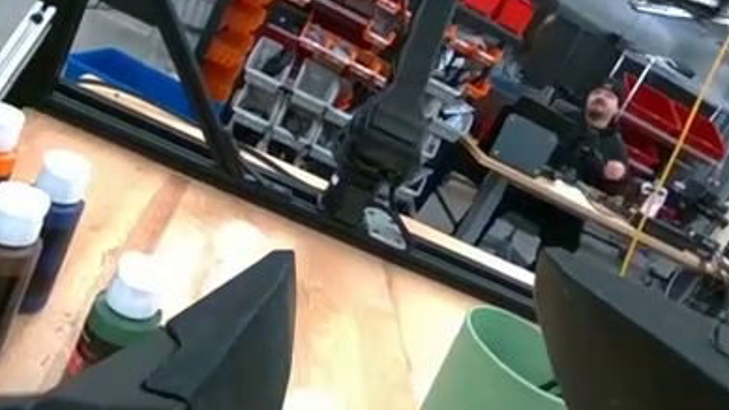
**Distance of point (x=482, y=2) from camera < 86 cm? Format: JSON**
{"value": false}

**I'm trying to tell which is farther from the camera, point (x=669, y=326) or point (x=555, y=51). Format: JSON**
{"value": "point (x=555, y=51)"}

**In this picture, how far from the camera is point (x=212, y=219) in centimetres? Format: JSON**
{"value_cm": 59}

**What distance is point (x=669, y=118) from the camera at in centimetres? Format: JSON**
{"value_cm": 379}

**Point (x=506, y=111) further away than point (x=422, y=369)? Format: JSON**
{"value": true}

